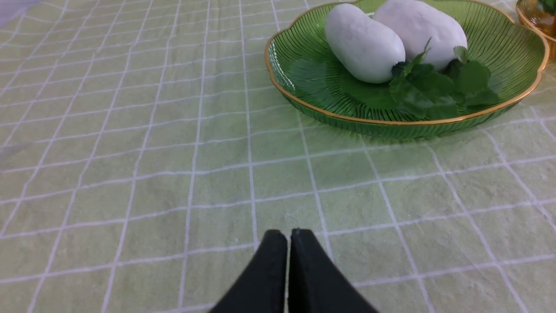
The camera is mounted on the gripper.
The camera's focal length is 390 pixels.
I'd like the distance from the camera to pixel column 526, row 259. Give it in inches. Leave out the unit.
Answer: 9.3
Say whether the green plate at column 303, row 78 sits closer to the lens than pixel column 495, row 177 does. (Y/N)
If something is missing from the image, reply "None".
Answer: N
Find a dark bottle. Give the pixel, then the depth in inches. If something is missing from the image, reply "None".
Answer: None
camera to pixel column 375, row 180 distance pls
Give it in inches. Leave out the unit.
Answer: 11.5
